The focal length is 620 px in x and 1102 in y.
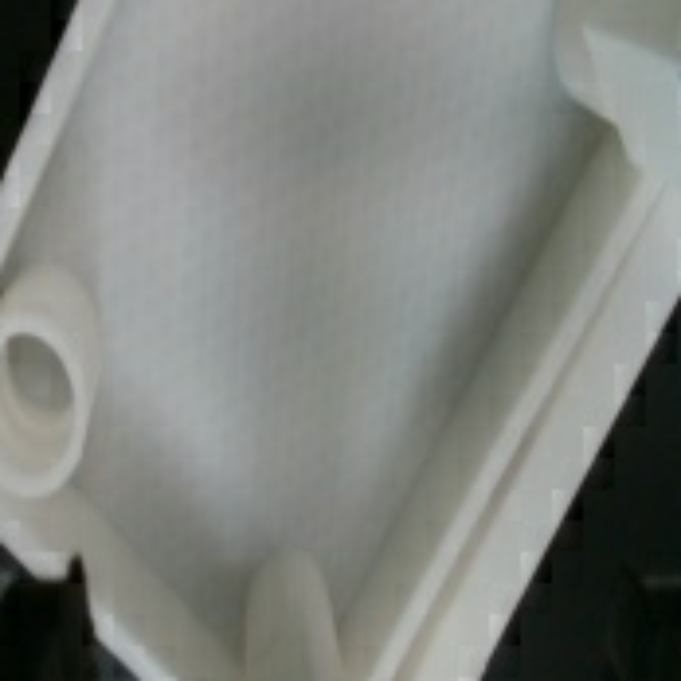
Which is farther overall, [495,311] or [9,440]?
[495,311]

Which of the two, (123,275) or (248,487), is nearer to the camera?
(123,275)

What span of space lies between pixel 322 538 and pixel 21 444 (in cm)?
10.6

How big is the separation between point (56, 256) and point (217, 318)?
2.06 inches

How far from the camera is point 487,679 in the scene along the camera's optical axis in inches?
10.44

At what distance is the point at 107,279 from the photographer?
0.20 m

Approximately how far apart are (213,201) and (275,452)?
0.186 feet

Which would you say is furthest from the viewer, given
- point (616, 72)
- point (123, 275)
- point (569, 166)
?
point (569, 166)

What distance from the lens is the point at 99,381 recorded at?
0.21 meters

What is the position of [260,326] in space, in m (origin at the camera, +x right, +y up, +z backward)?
(-0.028, 0.003, -0.212)

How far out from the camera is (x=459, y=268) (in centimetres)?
22.2

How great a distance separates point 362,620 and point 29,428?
122mm

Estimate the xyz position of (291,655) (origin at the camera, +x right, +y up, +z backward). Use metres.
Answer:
(-0.016, -0.057, -0.202)

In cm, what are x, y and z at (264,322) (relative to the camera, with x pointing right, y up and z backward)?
(-2.6, 0.3, -21.3)

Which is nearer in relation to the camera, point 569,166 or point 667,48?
point 667,48

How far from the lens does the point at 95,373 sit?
0.652ft

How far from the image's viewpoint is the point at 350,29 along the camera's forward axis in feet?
0.65

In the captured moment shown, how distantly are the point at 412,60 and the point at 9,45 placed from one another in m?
0.12

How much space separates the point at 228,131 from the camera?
197 millimetres

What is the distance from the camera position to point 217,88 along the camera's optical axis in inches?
7.60

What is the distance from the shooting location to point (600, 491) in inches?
10.09

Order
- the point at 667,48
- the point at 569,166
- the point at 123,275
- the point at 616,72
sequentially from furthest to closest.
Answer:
the point at 569,166 → the point at 123,275 → the point at 616,72 → the point at 667,48
